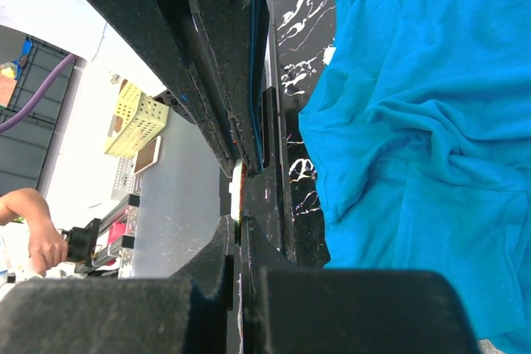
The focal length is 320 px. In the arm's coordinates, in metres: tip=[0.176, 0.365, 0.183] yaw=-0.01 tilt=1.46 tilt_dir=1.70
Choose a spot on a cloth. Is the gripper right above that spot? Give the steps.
Cloth: at (427, 119)
Where the gripper would land: (402, 269)
Offset right in the image ≈ 0.068 m
Offset up in the image ≈ 0.064 m
Image right, in the arm's axes = (cos(yaw), sin(yaw)) = (cos(-0.01), sin(-0.01)) = (1.000, -0.010)
Image up, in the arm's axes = (-sin(yaw), cos(yaw)) = (0.010, 1.000)
Move = offset right * image right + offset up * image up = 0.068 * (1.000, -0.010) + 0.064 * (0.010, 1.000) = (0.069, 0.063) m
New position = tip + move = (0.176, 0.365) + (0.069, 0.063) = (0.245, 0.428) m
Length of the move = sqrt(0.069^2 + 0.063^2) = 0.093 m
Lined up (within 0.02 m)? 0.093 >= 0.02, so no
